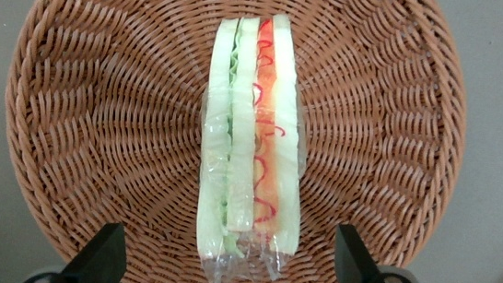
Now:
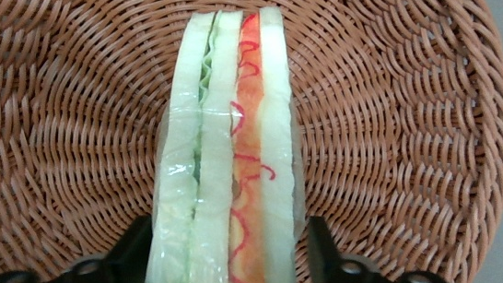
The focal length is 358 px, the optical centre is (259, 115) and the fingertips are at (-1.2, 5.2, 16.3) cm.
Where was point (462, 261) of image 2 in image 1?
[429, 208]
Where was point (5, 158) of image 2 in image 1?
[76, 131]
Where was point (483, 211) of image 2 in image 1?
[443, 168]
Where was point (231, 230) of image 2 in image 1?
[255, 168]
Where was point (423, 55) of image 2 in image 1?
[398, 50]
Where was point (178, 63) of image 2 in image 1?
[213, 56]
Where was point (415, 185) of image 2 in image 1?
[395, 154]
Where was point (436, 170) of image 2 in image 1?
[411, 141]
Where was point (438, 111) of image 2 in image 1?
[411, 93]
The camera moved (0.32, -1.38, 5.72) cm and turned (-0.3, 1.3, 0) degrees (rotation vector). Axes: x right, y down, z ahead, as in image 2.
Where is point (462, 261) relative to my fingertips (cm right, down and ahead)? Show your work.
Match in image 1: (429, 208)
Lens distortion: small
Corrected for the turn = (429, 208) rotated by (0.3, -1.3, 0) degrees = (419, 205)
Shift in y = 205 − 261 = -56 px
Pixels from centre = 205 − 115 = 90 px
Depth = (focal length × move down − pixels from centre × move ahead) ÷ shift = (358 × (-1.38) − 90 × 5.72) ÷ (-56) = (-494.04 − 514.8) ÷ (-56) = -1008.84 ÷ (-56) = 18.0 cm
Right of the camera = (x − centre x) × depth ÷ focal length = (462 − 259) × 18.0 ÷ 358 = 10.2 cm
Down from the camera = (y − centre y) × depth ÷ focal length = (261 − 115) × 18.0 ÷ 358 = 7.3 cm
From the fingertips = (right, down, depth) − fingertips = (10.2, 7.3, 18.0) − (-1.2, 5.2, 16.3) = (11.4, 2.1, 1.7) cm
If I closed now, would that point be between the fingertips? no
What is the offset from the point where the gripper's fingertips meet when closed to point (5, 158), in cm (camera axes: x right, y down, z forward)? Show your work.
Match in image 1: (76, 131)
Lens distortion: small
Corrected for the turn = (76, 131) rotated by (0.3, -1.3, 0) degrees = (66, 129)
Shift in x = 66 − 5 = 61 px
Pixels from centre = 66 − 259 = -193 px
Depth = (focal length × move right − pixels from centre × move ahead) ÷ shift = (358 × 0.32 − (-193) × 5.72) ÷ 61 = (114.56 − (-1103.96)) ÷ 61 = 1218.52 ÷ 61 = 20.0 cm
Right of the camera = (x − centre x) × depth ÷ focal length = (5 − 259) × 20.0 ÷ 358 = -14.2 cm
Down from the camera = (y − centre y) × depth ÷ focal length = (158 − 115) × 20.0 ÷ 358 = 2.4 cm
From the fingertips = (right, down, depth) − fingertips = (-14.2, 2.4, 20.0) − (-1.2, 5.2, 16.3) = (-13.0, -2.8, 3.7) cm
If I closed now, would that point be between the fingertips? no
